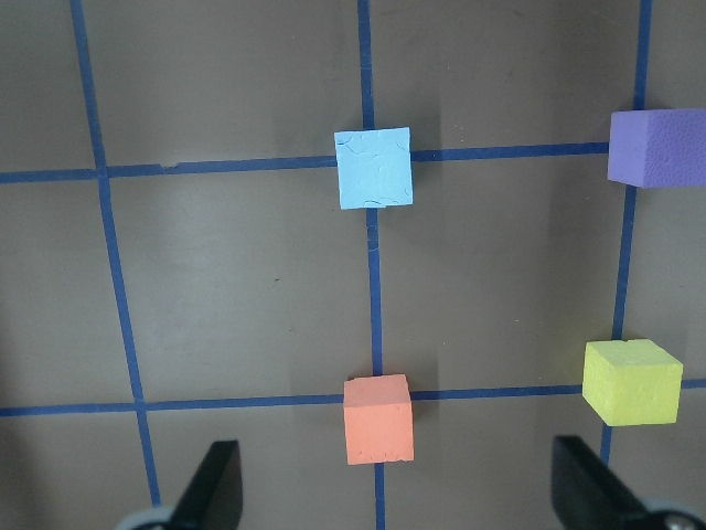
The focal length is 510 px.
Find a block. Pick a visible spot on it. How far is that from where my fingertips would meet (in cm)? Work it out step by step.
Where the fingertips would meet: pixel (392, 449), depth ≈ 16.0 cm
Block: pixel (631, 378), depth ≈ 44.8 cm
Forward = object depth - fingertip depth = 44.8 - 16.0 = 28.8 cm
Right of the fingertips ≈ 23.0 cm
Down from the fingertips ≈ 4.1 cm
Distance = sqrt(forward^2 + right^2 + down^2) = sqrt(28.8^2 + 23.0^2 + 4.1^2) = 37.1 cm
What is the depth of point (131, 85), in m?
0.446
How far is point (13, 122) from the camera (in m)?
0.454
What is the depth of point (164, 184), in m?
0.468
